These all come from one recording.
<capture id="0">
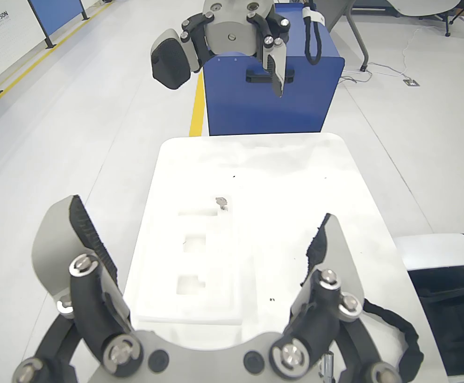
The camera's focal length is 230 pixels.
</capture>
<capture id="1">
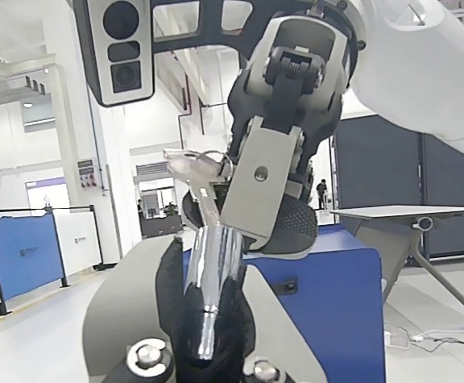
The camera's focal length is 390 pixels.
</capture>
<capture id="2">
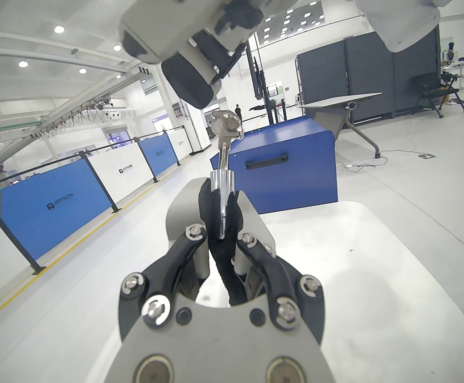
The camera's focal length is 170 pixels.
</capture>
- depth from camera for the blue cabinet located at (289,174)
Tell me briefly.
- About 58 centimeters from the camera.
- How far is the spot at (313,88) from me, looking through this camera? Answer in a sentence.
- It's roughly 336 centimeters from the lens.
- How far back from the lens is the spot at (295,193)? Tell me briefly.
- 60 centimeters or so.
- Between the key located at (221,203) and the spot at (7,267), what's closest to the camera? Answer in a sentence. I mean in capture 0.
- The key located at (221,203) is closest.
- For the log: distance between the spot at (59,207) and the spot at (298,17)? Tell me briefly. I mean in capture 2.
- Close to 720 centimeters.
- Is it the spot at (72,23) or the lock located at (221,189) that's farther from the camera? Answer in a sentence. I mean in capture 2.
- That would be the spot at (72,23).
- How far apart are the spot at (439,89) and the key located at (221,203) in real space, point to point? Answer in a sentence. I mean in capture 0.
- My estimate is 274 centimeters.
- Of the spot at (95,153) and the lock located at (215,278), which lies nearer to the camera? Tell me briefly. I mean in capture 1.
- Closer: the lock located at (215,278)
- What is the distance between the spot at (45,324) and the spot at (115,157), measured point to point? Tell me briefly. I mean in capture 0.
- Approximately 114 centimeters.
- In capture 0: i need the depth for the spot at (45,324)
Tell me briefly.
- 89 centimeters.
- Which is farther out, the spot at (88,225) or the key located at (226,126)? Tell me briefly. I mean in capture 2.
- The spot at (88,225), I'd say.
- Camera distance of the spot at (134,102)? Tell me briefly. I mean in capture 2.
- About 621 centimeters from the camera.
